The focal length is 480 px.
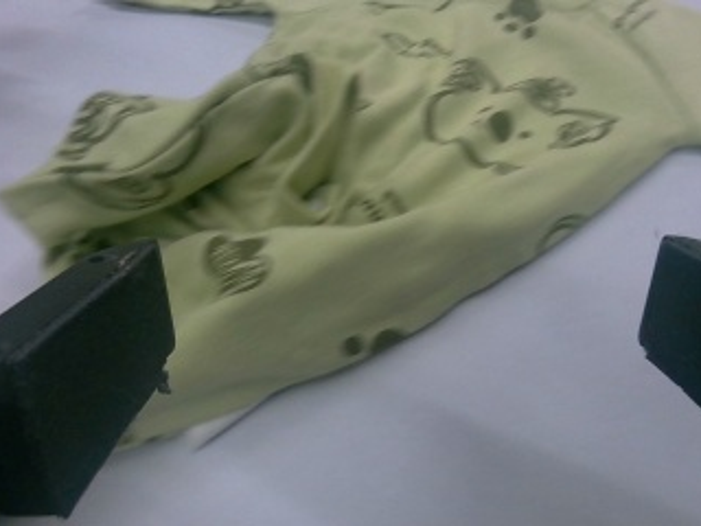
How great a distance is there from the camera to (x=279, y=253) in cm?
14.9

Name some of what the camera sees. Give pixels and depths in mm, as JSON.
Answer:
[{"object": "garment", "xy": [401, 165], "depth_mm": 202}]

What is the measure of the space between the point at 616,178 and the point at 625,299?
5.6 cm

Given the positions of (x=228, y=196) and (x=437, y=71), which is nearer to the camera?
(x=228, y=196)

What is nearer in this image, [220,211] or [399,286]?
[399,286]

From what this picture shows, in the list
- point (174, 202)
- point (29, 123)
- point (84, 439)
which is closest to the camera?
point (84, 439)

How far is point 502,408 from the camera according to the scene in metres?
0.14

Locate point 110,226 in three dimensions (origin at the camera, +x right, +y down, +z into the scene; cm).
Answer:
(-9.1, -1.4, 18.6)

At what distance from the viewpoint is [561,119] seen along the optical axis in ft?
0.69

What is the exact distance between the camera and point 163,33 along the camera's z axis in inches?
12.07

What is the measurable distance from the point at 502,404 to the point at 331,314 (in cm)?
5.8

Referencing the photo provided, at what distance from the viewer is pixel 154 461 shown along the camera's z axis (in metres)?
0.14

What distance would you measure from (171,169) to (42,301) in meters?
0.12

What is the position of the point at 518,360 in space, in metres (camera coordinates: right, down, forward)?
(0.052, 0.030, 0.144)

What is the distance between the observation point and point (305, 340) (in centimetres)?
14.9

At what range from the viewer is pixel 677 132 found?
194mm

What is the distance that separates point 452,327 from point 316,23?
21.9cm

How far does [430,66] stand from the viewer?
245mm
